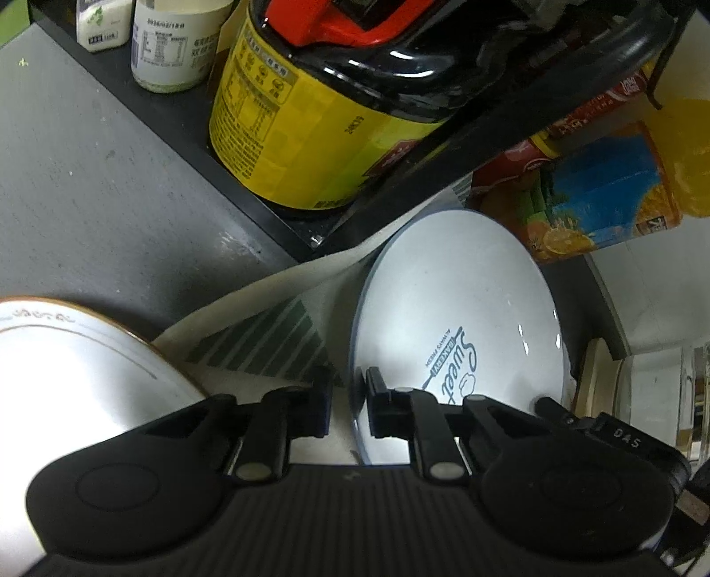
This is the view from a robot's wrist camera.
Query: Which one is less deep in the scene, the surface at [633, 282] or the surface at [439, 544]? Reply in plain English.
Result: In the depth comparison of the surface at [633, 282] and the surface at [439, 544], the closer one is the surface at [439, 544].
Query: Which one is more distant from the lens: the surface at [92, 144] or the surface at [326, 23]? Reply in plain English.
Result: Looking at the surface at [92, 144] and the surface at [326, 23], the one further back is the surface at [92, 144].
Query: Tell me the distance from the viewpoint to the surface at [387, 234]. Reply in plain English.
Result: The surface at [387, 234] appears at a camera distance of 14.1 cm.
Query: From the viewpoint of this shot, is the surface at [608, 128] under 7 cm away?
Result: No.
Query: distance from the surface at [387, 234] to the surface at [92, 144]? Reply in plain English.
Result: The straight-line distance between the surface at [387, 234] and the surface at [92, 144] is 17.0 cm.
